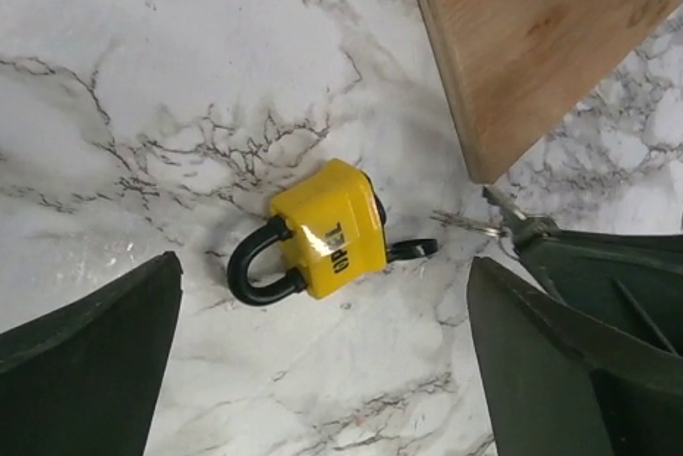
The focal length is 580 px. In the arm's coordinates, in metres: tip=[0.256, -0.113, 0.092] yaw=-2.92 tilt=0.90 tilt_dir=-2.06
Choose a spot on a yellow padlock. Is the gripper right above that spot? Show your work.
Yellow padlock: at (326, 222)
Where the gripper would land: (189, 208)
Offset right in the image ≈ 0.043 m
Offset up in the image ≈ -0.007 m
Image right, in the arm's axes = (cos(yaw), sin(yaw)) = (cos(-2.92), sin(-2.92)) = (-0.976, -0.220)
Image up, in the arm's axes = (-sin(yaw), cos(yaw)) = (0.220, -0.976)
Move = offset right · image right + offset up · image up = 0.043 · (-0.976, -0.220) + (-0.007) · (0.220, -0.976) = (-0.044, -0.003) m
Target = tip + move = (0.256, -0.113) + (-0.044, -0.003) = (0.212, -0.116) m
Distance to move = √((-0.044)² + (-0.003)²) = 0.044 m
Lined up (within 0.02 m)? 0.044 ≥ 0.02, so no
